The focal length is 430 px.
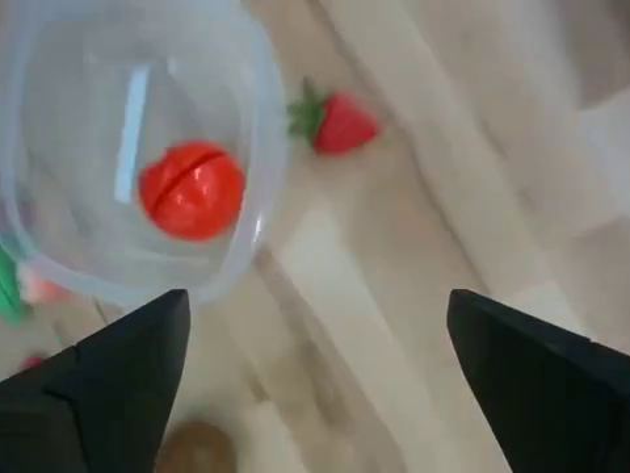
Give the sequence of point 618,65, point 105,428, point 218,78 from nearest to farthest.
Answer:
point 105,428
point 618,65
point 218,78

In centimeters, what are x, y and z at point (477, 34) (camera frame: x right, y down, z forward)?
(8.2, -10.3, 22.0)

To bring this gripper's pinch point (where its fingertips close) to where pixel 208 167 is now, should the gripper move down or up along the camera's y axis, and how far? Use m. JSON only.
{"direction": "up", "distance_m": 0.053}

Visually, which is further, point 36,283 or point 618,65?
point 36,283

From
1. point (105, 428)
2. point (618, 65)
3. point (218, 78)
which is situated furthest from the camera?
point (218, 78)

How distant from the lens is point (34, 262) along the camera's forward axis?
0.887ft

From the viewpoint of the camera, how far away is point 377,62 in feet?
0.76

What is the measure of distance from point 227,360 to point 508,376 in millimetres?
211

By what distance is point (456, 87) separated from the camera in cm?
22.5

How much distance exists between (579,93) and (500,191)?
0.06 m

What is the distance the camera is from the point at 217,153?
8.35 inches

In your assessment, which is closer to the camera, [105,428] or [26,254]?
[105,428]

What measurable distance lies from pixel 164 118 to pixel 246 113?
5.4 cm

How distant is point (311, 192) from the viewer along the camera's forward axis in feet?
0.81

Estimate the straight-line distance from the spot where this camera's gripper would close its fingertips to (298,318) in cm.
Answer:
15.0

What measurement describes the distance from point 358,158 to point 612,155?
0.403 feet

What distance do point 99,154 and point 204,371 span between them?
0.518ft

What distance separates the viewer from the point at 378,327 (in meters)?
0.25

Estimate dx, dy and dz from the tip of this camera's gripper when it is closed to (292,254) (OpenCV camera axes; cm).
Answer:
(-1.8, -0.8, 14.3)

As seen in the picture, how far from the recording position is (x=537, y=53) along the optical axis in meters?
0.22

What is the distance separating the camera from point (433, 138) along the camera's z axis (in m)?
0.23

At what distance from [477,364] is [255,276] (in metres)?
0.18

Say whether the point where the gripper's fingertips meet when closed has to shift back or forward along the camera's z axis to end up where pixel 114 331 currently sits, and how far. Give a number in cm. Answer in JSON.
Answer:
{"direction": "back", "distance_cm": 3.3}

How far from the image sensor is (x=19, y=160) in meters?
0.28

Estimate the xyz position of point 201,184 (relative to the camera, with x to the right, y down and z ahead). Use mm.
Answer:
(-56, -25, 205)

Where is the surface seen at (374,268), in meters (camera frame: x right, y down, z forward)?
(0.033, 0.018, 0.243)
